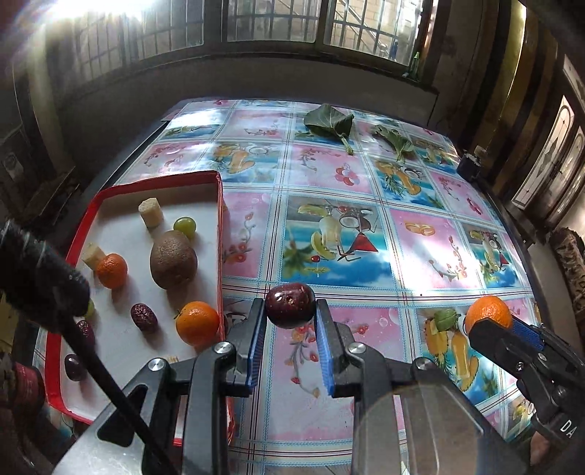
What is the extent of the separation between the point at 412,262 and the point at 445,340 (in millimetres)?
102

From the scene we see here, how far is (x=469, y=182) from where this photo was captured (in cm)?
40.3

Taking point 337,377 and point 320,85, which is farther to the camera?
point 320,85

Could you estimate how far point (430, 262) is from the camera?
0.247 m

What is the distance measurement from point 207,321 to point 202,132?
408 mm

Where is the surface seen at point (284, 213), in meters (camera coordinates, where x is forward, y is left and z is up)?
(0.273, 0.007, 0.042)

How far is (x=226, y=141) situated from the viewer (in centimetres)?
37.9

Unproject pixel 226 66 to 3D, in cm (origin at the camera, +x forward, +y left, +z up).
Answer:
(90.7, 35.3, 99.3)

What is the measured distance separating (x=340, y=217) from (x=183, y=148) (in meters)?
0.314

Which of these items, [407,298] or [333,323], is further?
[407,298]

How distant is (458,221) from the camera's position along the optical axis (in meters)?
0.301

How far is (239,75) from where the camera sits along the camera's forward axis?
3.126 ft

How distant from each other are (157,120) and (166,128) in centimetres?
9.5

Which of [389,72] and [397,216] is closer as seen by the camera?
[397,216]

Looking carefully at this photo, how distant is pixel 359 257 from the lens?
9.56 inches

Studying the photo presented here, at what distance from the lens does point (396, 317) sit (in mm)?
201

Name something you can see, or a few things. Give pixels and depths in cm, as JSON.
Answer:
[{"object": "tablecloth", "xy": [366, 227], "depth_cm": 27.0}, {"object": "red tray", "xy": [219, 234], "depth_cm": 21.8}, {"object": "dark red plum", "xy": [290, 305], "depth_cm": 10.9}]

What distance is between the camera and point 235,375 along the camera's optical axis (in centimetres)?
6.9
